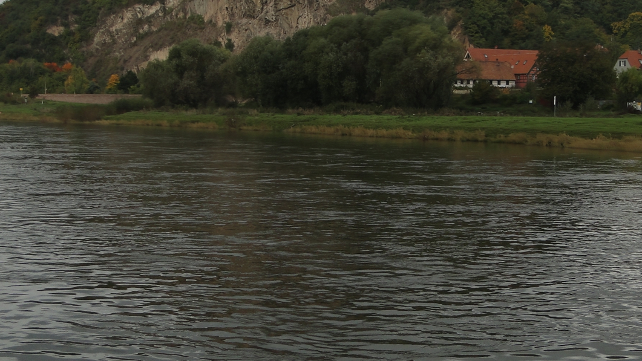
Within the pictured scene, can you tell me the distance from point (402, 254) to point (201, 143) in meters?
41.5

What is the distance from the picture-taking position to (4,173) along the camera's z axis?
111 ft

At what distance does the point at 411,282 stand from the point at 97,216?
11150 mm

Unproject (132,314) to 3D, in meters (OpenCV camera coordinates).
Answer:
(-2.83, 2.01, 11.74)

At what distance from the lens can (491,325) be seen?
11.2m

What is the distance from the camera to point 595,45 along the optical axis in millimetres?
78443

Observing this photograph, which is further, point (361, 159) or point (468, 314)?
point (361, 159)

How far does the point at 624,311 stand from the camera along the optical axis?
477 inches

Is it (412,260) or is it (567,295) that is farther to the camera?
(412,260)

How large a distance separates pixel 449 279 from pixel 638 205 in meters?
13.2

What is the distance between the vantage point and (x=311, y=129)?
70.4 m

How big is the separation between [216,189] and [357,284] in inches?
597

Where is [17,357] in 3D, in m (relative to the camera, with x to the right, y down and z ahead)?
(-3.80, 2.20, 9.87)

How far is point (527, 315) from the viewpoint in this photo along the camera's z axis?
38.7 ft

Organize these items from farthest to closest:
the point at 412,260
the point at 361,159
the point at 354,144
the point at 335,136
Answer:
the point at 335,136 → the point at 354,144 → the point at 361,159 → the point at 412,260

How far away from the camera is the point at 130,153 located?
150 ft

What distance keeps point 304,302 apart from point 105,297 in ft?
10.8

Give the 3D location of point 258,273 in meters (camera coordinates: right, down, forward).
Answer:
(-1.17, 1.74, 14.54)

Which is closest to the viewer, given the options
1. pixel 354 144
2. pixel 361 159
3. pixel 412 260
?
pixel 412 260

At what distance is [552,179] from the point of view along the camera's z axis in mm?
32175

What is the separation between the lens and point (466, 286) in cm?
1360

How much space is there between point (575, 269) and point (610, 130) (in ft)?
131
